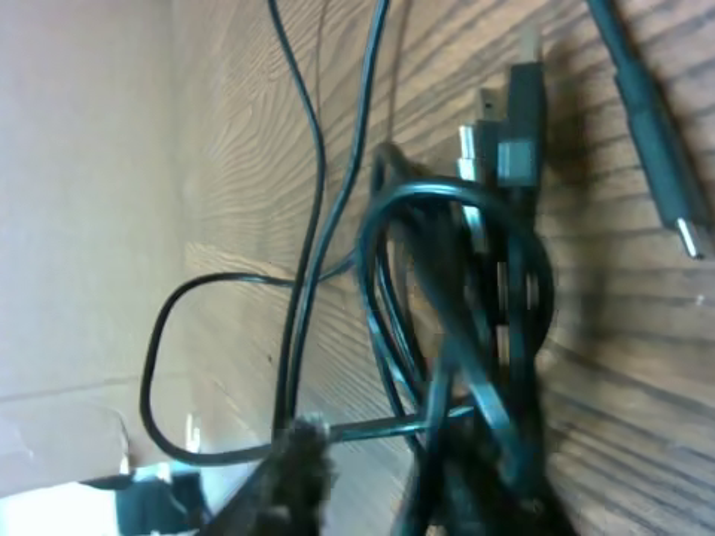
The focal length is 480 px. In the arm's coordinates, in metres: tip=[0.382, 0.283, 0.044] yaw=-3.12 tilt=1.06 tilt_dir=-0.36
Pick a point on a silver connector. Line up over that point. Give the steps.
Silver connector: pixel (696, 240)
Where the gripper would land: (571, 392)
Gap right in the image ≈ 0.031 m
Gap up in the image ≈ 0.040 m
Image right, in the arm's axes = (cos(yaw), sin(yaw)) = (cos(-3.12), sin(-3.12)) = (-1.000, -0.022)
Image up, in the arm's axes = (-sin(yaw), cos(yaw)) = (0.022, -1.000)
Move = gap right × image right + gap up × image up = 0.031 × (-1.000, -0.022) + 0.040 × (0.022, -1.000) = (-0.030, -0.041) m
New position = tip + move = (0.382, 0.283) + (-0.030, -0.041) = (0.352, 0.242) m
Distance to move = √((-0.030)² + (-0.041)²) = 0.051 m
Lined up to begin with (within 0.02 m)? 0.051 ≥ 0.02, so no
